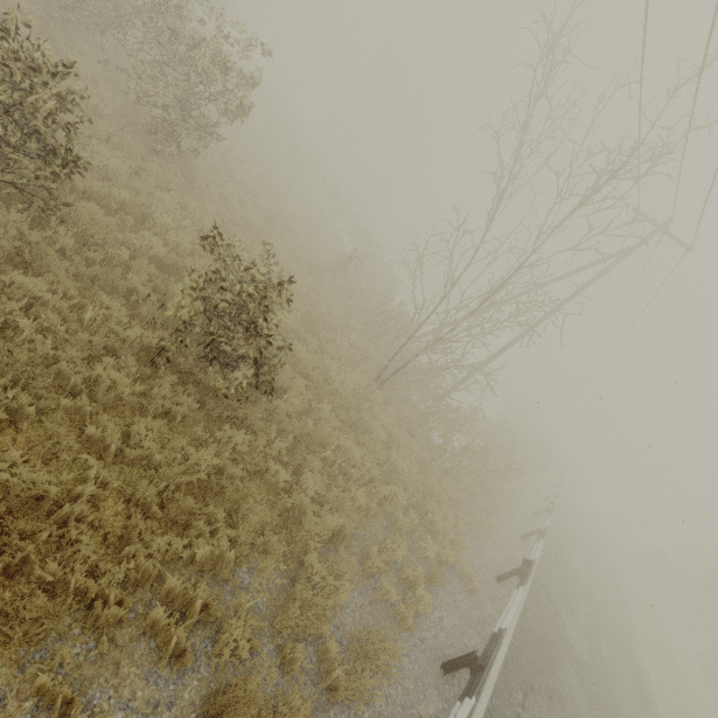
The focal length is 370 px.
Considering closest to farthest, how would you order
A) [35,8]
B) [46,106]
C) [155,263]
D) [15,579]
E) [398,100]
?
[15,579] → [46,106] → [155,263] → [35,8] → [398,100]

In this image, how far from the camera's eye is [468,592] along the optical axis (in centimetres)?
932

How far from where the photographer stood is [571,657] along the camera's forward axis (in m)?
11.1

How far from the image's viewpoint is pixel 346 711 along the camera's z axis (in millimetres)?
4908

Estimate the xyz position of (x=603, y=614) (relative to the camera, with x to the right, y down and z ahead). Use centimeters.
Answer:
(1104, 1157, 1679)

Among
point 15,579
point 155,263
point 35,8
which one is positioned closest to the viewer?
point 15,579

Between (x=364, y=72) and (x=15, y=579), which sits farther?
(x=364, y=72)

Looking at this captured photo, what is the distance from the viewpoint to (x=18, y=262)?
18.1 feet

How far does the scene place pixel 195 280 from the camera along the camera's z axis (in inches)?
233

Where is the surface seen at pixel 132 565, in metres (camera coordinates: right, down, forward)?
(-2.37, 2.16, 3.91)

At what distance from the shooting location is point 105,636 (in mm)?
3396

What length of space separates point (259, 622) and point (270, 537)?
1.17 m

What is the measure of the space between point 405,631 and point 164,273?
28.0 feet

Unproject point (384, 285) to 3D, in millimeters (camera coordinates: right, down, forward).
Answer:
(1475, -4264, 21635)

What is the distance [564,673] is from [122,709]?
11.6m

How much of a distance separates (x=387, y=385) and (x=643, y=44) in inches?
430

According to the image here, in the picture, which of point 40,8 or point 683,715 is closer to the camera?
point 40,8

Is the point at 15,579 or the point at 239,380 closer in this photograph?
the point at 15,579

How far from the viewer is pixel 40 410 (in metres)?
4.40

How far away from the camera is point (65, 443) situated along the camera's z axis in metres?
4.07
